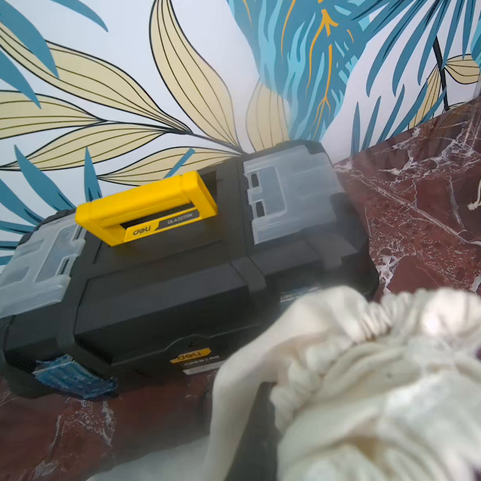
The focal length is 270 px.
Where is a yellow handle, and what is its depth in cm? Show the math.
Position in the image: (155, 207)
Edge pixels: (85, 228), (208, 191)
Size in pixels = sqrt((208 - 85)**2 + (228 - 191)**2) = 128 px
Physical size ~ 12.5 cm
Distance from the camera = focal length * physical size / size in pixels = 270 * 12.5 / 128 = 26.4 cm
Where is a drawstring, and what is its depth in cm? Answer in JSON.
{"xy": [476, 204], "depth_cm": 44.4}
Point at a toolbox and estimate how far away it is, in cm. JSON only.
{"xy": [126, 311], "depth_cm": 24.9}
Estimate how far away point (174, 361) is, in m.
0.32
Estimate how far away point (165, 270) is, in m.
0.26
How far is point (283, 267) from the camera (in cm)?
24.3
